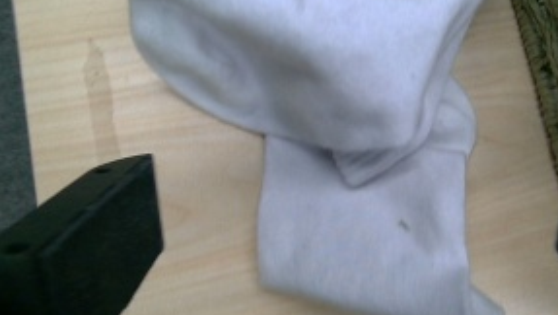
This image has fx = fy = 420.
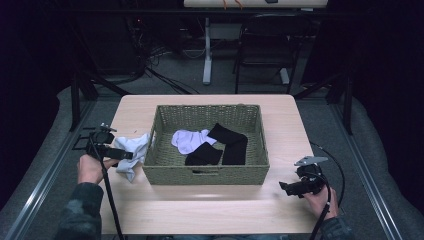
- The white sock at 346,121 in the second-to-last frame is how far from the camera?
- 15.5cm
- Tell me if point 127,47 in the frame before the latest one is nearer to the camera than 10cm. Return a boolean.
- false
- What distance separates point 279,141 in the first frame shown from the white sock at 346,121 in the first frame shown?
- 3.6cm
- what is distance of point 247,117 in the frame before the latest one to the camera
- 18.2cm
